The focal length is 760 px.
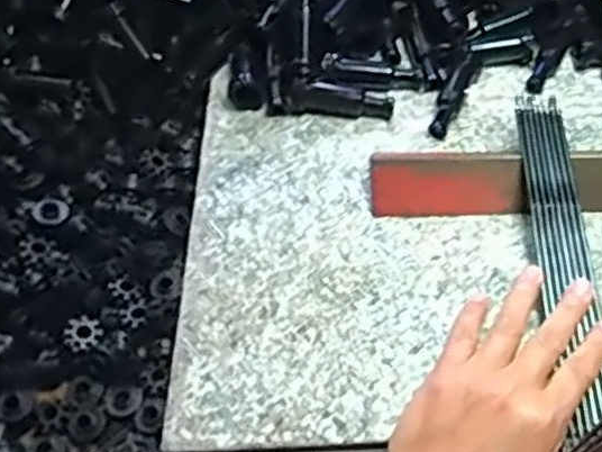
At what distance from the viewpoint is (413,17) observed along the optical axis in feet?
1.793

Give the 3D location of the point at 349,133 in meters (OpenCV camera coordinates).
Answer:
(0.035, -0.062, 0.516)

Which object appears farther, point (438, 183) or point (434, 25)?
point (434, 25)

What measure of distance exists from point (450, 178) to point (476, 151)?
42mm

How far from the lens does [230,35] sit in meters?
0.544

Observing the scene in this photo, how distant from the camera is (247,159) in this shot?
20.08 inches

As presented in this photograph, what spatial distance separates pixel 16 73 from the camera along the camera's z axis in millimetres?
508

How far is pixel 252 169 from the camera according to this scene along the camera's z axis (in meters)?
0.505

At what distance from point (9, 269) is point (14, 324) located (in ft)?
0.103

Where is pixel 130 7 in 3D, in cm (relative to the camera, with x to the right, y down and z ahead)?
(-10.2, -13.7, 52.0)

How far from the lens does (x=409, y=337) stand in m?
0.425

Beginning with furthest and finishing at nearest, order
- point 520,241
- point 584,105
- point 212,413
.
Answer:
point 584,105 → point 520,241 → point 212,413

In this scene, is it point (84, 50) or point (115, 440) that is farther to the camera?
point (84, 50)

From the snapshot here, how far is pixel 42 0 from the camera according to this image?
514 mm

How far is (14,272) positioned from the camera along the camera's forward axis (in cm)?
47.0

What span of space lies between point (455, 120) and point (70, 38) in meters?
0.249

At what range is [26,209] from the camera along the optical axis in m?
0.489

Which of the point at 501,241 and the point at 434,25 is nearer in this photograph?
the point at 501,241

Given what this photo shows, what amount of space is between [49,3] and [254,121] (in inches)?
5.40

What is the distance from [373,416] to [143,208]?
192mm

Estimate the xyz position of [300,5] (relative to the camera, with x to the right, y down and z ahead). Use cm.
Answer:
(0.3, -14.5, 51.9)

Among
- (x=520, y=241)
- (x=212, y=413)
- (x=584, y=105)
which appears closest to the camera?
(x=212, y=413)

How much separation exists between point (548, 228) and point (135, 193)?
0.822 feet
